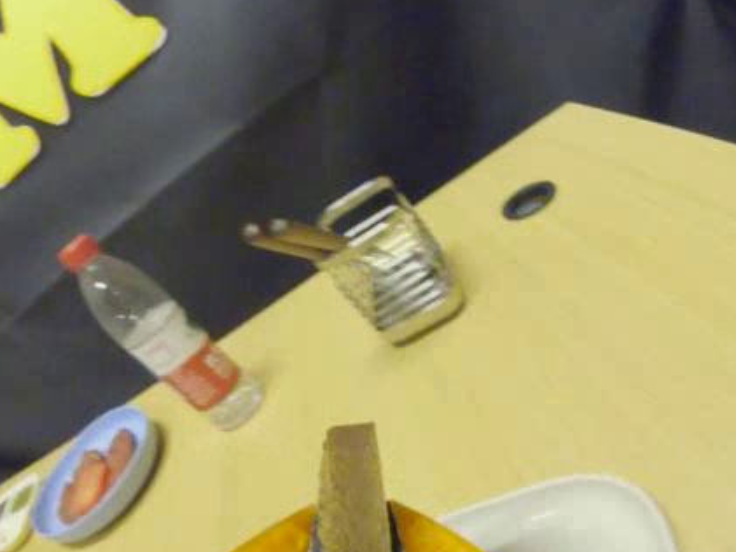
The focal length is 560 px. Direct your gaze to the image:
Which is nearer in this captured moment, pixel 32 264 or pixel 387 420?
pixel 387 420

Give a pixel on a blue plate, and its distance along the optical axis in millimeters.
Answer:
(97, 474), 506 millimeters

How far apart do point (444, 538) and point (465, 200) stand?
20.81 inches

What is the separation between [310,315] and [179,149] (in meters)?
0.326

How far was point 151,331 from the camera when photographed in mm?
433

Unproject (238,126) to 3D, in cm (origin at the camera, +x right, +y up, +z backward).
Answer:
(-17.0, 22.4, -70.3)

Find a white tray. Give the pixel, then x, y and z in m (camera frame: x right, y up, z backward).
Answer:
[586,547], at (0.096, -0.139, -0.208)

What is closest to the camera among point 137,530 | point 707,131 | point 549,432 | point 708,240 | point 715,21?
point 549,432

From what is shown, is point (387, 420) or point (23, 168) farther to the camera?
point (23, 168)

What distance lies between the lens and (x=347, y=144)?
2.414ft

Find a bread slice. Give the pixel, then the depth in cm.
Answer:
(352, 512), 12.2 cm

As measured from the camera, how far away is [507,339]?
38.6cm

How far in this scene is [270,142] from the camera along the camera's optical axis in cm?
71.6

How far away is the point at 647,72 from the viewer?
708mm

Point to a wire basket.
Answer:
[394,271]

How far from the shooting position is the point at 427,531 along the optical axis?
0.124 m

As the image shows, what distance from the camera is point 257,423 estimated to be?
0.475m

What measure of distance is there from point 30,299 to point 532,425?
29.56 inches

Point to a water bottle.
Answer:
[163, 334]

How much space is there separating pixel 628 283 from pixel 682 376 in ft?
0.340

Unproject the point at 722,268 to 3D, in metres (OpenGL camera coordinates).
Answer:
(0.228, 0.004, -0.310)

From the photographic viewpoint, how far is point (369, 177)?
29.87 inches
